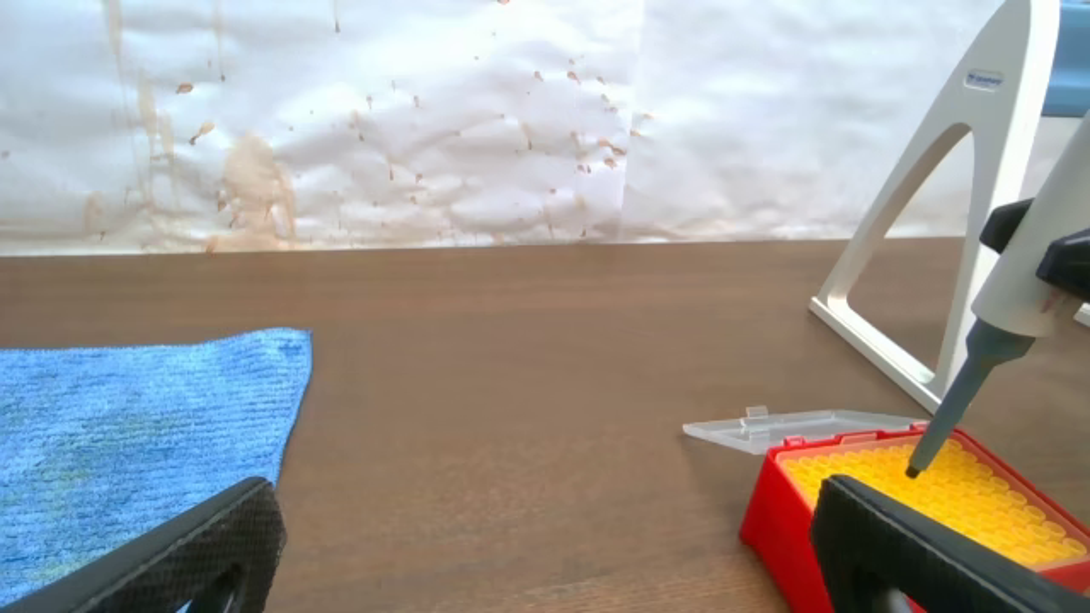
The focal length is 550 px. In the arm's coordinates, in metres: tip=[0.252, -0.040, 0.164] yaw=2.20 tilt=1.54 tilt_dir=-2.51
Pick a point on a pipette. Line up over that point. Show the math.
Pipette: at (1009, 290)
Where the gripper would land: below the image
Gap right in the image ≈ 0.176 m
Gap up in the image ≈ 0.135 m
Image right, in the arm's axes = (cos(yaw), sin(yaw)) = (cos(2.20), sin(2.20)) = (-0.589, 0.808)
Image up, in the arm's axes = (-sin(yaw), cos(yaw)) = (-0.808, -0.589)
Move = gap right × image right + gap up × image up = 0.176 × (-0.589, 0.808) + 0.135 × (-0.808, -0.589) = (-0.213, 0.063) m
New position = tip + move = (0.252, -0.040) + (-0.213, 0.063) = (0.039, 0.023) m
Distance to move = √((-0.213)² + 0.063²) = 0.222 m
Already lined up (within 0.02 m)? 0.222 ≥ 0.02, so no
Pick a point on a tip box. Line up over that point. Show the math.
Tip box: at (973, 496)
Where the gripper would land: below the image
Gap right in the image ≈ 0.213 m
Gap up in the image ≈ 0.136 m
Image right, in the arm's axes = (cos(yaw), sin(yaw)) = (cos(2.20), sin(2.20)) = (-0.589, 0.808)
Image up, in the arm's axes = (-sin(yaw), cos(yaw)) = (-0.808, -0.589)
Move = gap right × image right + gap up × image up = 0.213 × (-0.589, 0.808) + 0.136 × (-0.808, -0.589) = (-0.235, 0.092) m
New position = tip + move = (0.252, -0.040) + (-0.235, 0.092) = (0.017, 0.052) m
Distance to move = √((-0.235)² + 0.092²) = 0.252 m
Already lined up (within 0.02 m)? 0.252 ≥ 0.02, so no
